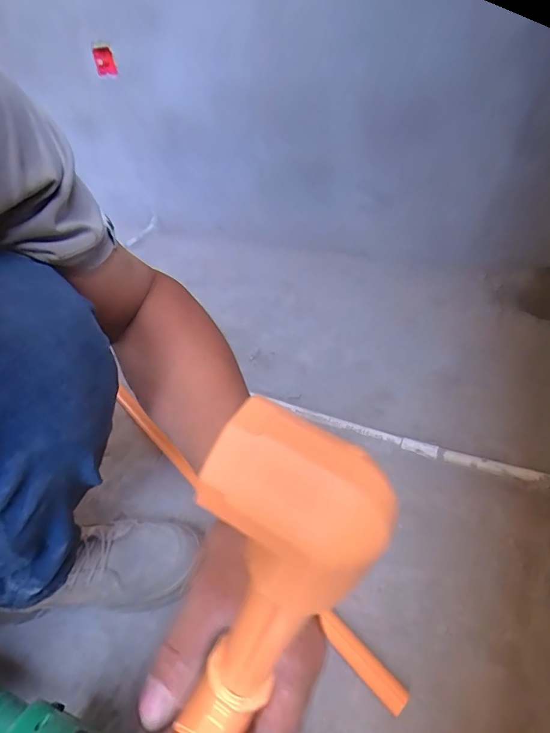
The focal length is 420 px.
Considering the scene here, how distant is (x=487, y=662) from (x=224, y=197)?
1.38m

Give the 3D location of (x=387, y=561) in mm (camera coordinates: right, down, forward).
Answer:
(145, 251, 544)

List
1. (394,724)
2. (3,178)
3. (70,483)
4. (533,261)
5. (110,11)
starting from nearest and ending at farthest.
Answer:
(3,178) → (70,483) → (394,724) → (533,261) → (110,11)

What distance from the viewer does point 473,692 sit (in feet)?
1.49

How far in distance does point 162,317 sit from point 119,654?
1.357 feet

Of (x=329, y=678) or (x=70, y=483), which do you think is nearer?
(x=70, y=483)

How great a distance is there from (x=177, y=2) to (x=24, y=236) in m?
1.27

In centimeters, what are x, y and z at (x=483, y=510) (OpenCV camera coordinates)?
(28.4, 19.6, 57.5)

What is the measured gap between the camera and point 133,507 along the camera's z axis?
0.64 meters

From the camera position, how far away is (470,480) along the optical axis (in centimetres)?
60.9

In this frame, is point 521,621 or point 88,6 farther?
point 88,6

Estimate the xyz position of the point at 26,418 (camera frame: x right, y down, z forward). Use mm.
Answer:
(-127, 26, 215)

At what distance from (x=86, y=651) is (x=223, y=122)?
1.34 m

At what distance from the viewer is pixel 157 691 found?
0.663 ft

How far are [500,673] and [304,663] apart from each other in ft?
1.27

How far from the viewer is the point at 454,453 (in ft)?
2.08

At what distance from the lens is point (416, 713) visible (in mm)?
445

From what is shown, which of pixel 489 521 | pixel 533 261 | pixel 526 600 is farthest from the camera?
pixel 533 261

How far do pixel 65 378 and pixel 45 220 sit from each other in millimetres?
92

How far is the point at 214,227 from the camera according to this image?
144.6 centimetres

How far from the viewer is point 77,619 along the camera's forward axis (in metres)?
0.52

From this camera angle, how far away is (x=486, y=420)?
641 millimetres

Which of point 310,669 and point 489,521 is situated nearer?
point 310,669
